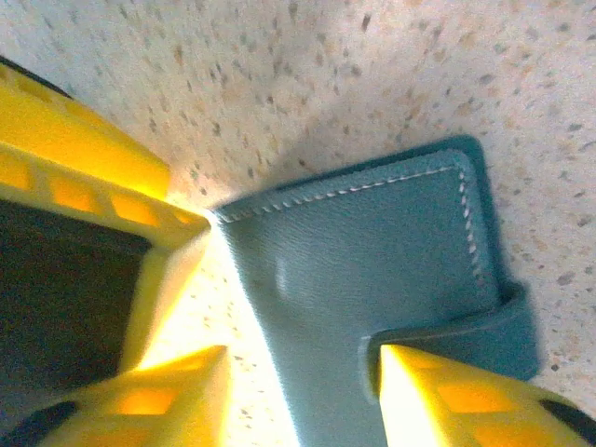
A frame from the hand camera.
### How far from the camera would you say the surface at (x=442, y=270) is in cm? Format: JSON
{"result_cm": 9.3}

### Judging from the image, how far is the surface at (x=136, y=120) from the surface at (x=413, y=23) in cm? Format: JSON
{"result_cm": 9.1}

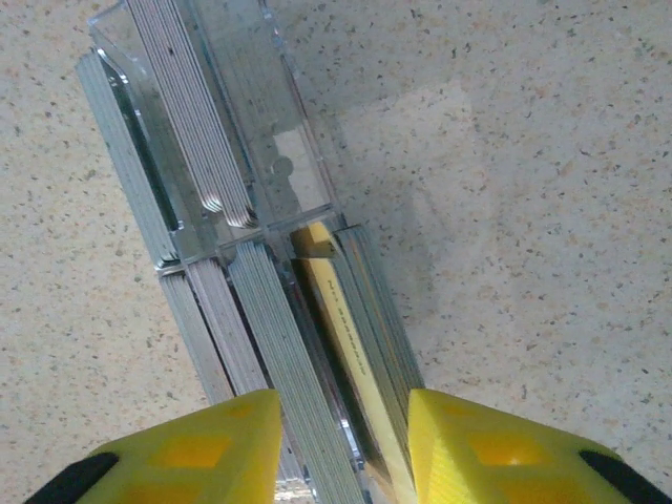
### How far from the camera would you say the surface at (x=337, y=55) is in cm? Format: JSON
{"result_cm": 19.7}

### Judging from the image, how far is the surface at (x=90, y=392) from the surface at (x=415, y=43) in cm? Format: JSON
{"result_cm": 25.8}

